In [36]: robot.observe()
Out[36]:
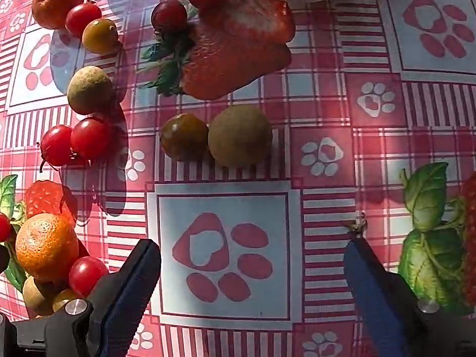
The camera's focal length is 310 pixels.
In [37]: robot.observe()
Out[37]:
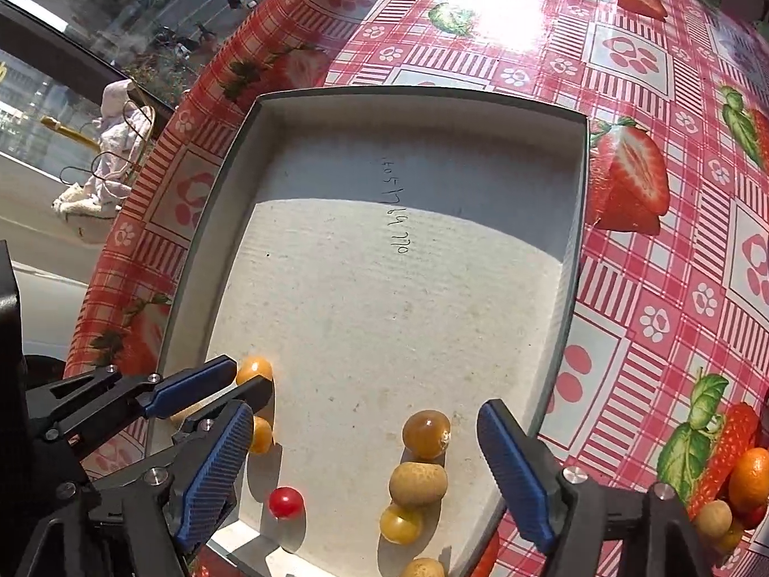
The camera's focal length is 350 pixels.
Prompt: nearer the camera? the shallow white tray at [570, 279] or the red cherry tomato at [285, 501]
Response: The shallow white tray is in front.

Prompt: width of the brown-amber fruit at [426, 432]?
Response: Just about 2.2cm.

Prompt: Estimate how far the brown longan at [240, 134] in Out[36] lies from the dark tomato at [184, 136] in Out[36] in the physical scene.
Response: Around 2.6cm.

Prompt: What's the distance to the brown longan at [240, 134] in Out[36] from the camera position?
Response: Depth: 12.7cm.

